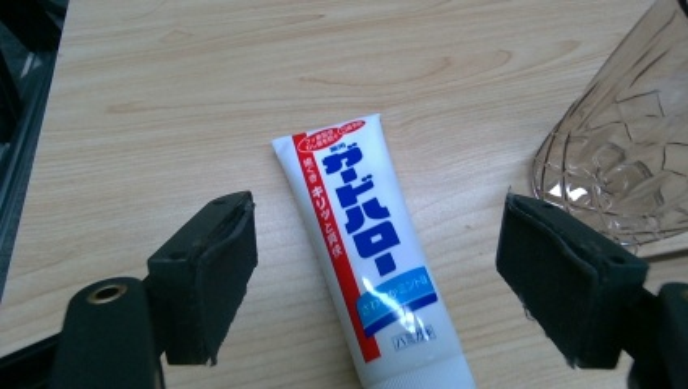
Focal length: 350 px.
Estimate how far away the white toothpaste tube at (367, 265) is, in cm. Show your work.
Actual size ≈ 4.1 cm
Edges: (326, 281), (421, 247)
Size in the image = √((421 − 326)² + (281 − 247)²) = 101 px
Distance = focal length × actual size / size in the image = 350 × 4.1 / 101 = 14.2 cm
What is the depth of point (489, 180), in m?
0.191
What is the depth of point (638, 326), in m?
0.063
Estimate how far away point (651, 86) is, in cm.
11.4
